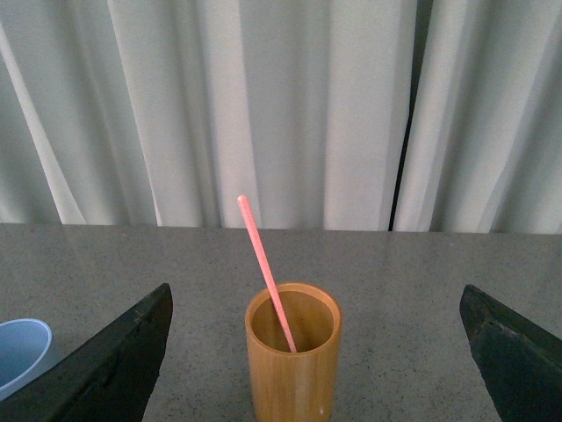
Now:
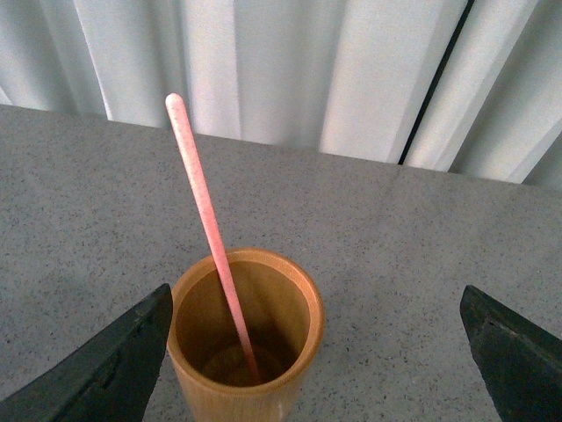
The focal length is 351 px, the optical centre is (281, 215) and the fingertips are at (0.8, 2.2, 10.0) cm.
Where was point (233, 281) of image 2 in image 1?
[281, 304]
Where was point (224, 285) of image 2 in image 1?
[276, 306]
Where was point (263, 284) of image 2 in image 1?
[300, 308]
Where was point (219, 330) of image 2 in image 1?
[274, 344]
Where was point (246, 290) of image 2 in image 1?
[289, 313]
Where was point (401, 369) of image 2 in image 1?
[412, 377]
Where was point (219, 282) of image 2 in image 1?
[272, 307]
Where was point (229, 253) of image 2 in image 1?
[277, 286]
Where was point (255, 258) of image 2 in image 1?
[293, 288]
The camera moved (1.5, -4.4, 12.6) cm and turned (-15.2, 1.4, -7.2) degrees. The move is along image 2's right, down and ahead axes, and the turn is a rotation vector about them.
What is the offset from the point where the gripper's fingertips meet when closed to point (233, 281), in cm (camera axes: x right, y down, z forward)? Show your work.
Same point in image 1: (281, 304)
Lens distortion: small
With the camera's turn undone = (281, 304) rotated by (15.2, -1.4, 7.2) degrees = (267, 208)
Parallax in y = 208 - 281 = -73 px
Pixels from centre = 208 - 215 = -7 px
Depth = (focal length * move down - pixels from centre * move ahead) / parallax = (351 * (-4.4) - (-7) * 12.6) / (-73) = (-1544.4 - (-88.2)) / (-73) = -1456.2 / (-73) = 19.9 cm
Right of the camera = (x - centre x) * depth / focal length = (233 - 281) * 19.9 / 351 = -2.7 cm
Down from the camera = (y - centre y) * depth / focal length = (281 - 215) * 19.9 / 351 = 3.7 cm
From the fingertips = (right, down, depth) - fingertips = (-2.7, 3.7, 19.9) - (0.8, 2.2, 10.0) = (-3.5, 1.5, 9.9) cm
Would the fingertips close on that exact spot? no
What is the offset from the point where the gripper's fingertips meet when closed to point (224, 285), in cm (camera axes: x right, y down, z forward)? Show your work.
Same point in image 1: (276, 306)
Lens distortion: small
With the camera's turn undone = (276, 306) rotated by (15.2, -1.4, 7.2) degrees = (262, 209)
Parallax in y = 209 - 285 = -76 px
Pixels from centre = 209 - 215 = -6 px
Depth = (focal length * move down - pixels from centre * move ahead) / parallax = (351 * (-4.4) - (-6) * 12.6) / (-76) = (-1544.4 - (-75.6)) / (-76) = -1468.8 / (-76) = 19.3 cm
Right of the camera = (x - centre x) * depth / focal length = (224 - 281) * 19.3 / 351 = -3.1 cm
Down from the camera = (y - centre y) * depth / focal length = (285 - 215) * 19.3 / 351 = 3.8 cm
From the fingertips = (right, down, depth) - fingertips = (-3.1, 3.8, 19.3) - (0.8, 2.2, 10.0) = (-3.9, 1.6, 9.3) cm
Would the fingertips close on that exact spot? no
